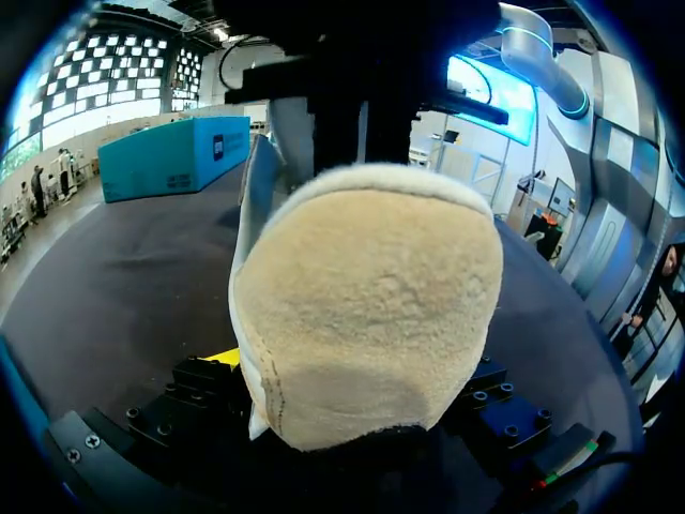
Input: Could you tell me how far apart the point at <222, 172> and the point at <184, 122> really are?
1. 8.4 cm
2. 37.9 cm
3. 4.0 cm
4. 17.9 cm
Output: 4.
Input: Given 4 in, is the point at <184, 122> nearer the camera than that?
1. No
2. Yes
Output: 1.
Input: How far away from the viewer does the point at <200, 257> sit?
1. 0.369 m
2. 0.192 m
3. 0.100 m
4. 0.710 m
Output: 2.
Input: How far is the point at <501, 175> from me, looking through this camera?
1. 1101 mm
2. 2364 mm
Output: 2.
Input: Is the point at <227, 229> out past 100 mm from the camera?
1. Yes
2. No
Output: 1.
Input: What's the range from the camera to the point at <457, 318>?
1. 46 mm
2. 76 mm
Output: 1.
